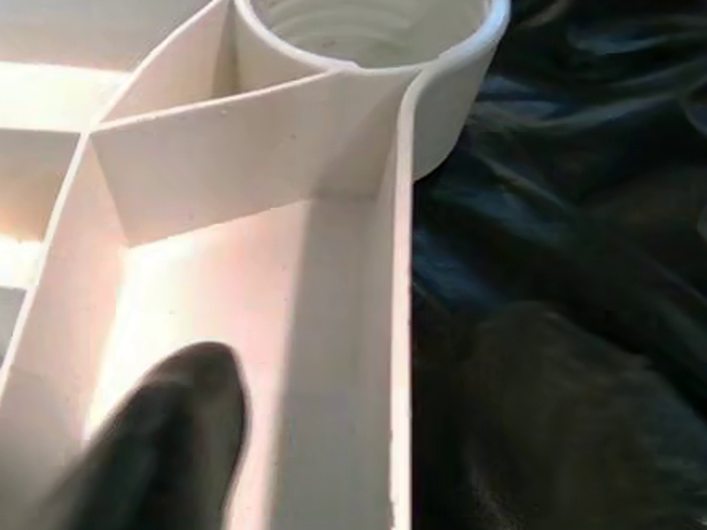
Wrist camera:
**Question:** Estimate depth: the surface at (617, 442). Reply in plain English.
**Answer:** Estimated at 67 mm.

**Question:** The surface at (198, 353) is how far from the surface at (648, 496)? Reply in plain English.
**Answer:** Close to 59 mm.

**Question:** Is the surface at (675, 166) or is the surface at (607, 409) the farther one from the camera? Reply in plain English.
**Answer:** The more distant is the surface at (675, 166).

**Question:** Please report the distance between the lens and the surface at (648, 496). Reply in plain English.
**Answer:** 62 mm from the camera.

**Question:** What is the Euclidean distance between the surface at (607, 409) and the surface at (617, 442)? Reply in plain English.
**Answer:** Best guess: 5 mm.

